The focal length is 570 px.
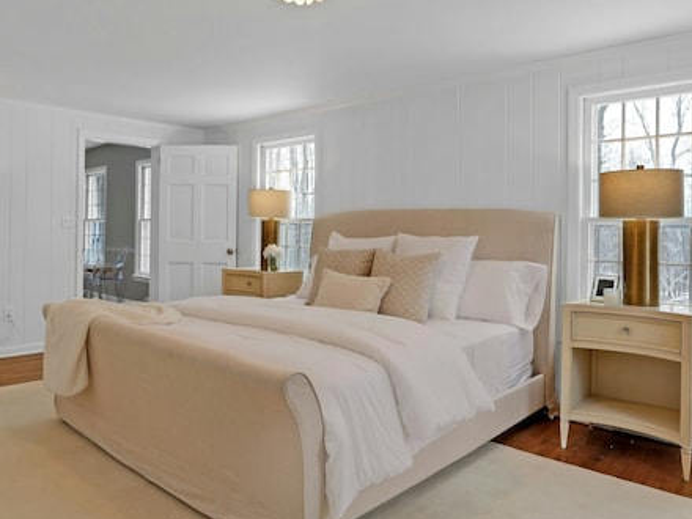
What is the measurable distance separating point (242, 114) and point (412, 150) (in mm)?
1894

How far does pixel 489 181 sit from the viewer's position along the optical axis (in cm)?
414

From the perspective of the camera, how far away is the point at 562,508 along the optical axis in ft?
7.90

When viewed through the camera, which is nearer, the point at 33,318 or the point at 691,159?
the point at 691,159

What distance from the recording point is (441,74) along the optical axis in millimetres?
4183

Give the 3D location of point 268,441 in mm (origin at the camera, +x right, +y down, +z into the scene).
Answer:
(-267, 620, 1890)

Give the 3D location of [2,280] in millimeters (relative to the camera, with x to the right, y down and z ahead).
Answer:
(-3127, 192, 4912)

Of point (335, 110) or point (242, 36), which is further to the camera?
point (335, 110)

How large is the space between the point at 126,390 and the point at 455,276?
2059mm

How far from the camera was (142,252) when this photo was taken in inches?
302

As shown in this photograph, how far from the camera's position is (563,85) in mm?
3828

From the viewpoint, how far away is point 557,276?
3813 mm

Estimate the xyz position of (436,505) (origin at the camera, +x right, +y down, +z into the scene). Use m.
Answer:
(0.38, 1.04, 2.37)

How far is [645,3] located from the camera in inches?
118

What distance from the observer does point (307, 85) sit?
14.7 feet

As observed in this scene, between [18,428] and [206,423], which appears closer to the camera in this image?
[206,423]

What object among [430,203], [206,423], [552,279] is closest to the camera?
[206,423]

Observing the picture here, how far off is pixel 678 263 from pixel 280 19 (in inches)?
105

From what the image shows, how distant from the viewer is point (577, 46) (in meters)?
3.61

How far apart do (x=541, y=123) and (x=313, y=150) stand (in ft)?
7.07

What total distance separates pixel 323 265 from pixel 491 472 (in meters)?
1.71

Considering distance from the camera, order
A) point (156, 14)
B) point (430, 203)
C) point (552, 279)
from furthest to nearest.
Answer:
1. point (430, 203)
2. point (552, 279)
3. point (156, 14)

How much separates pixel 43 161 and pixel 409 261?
3.78 meters
